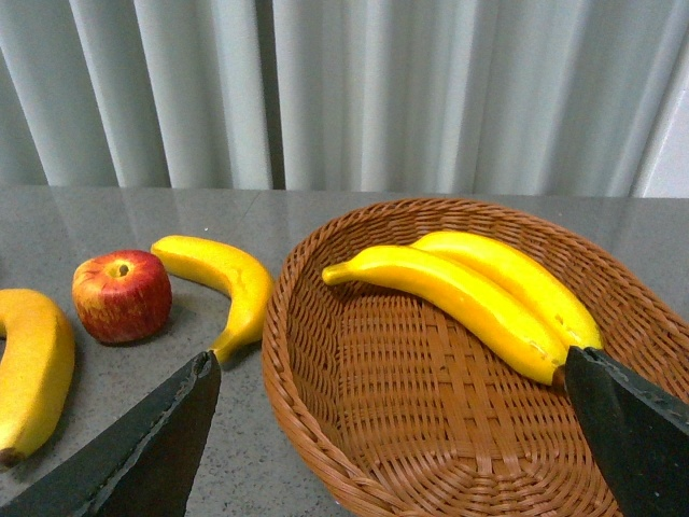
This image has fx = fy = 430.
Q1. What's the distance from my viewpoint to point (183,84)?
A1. About 23.0 in.

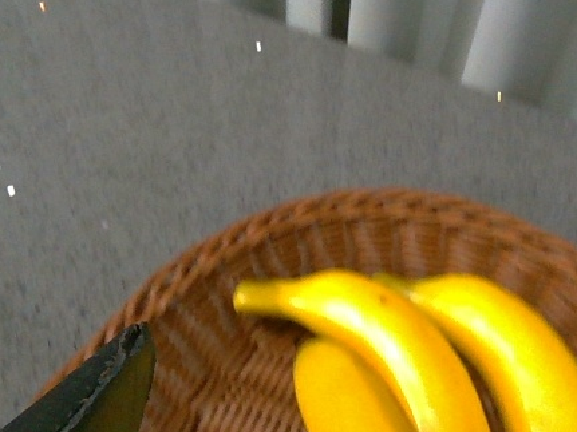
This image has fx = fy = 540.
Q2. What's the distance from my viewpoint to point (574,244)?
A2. About 13.0 in.

